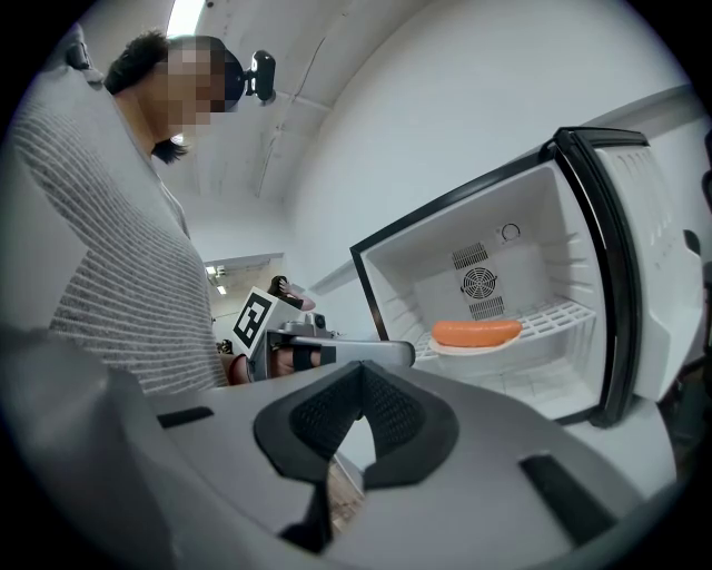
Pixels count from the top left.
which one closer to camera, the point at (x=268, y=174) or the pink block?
I don't see any pink block in this image.
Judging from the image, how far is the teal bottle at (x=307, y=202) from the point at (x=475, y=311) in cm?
I can't see the teal bottle here.
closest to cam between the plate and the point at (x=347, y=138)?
The plate.
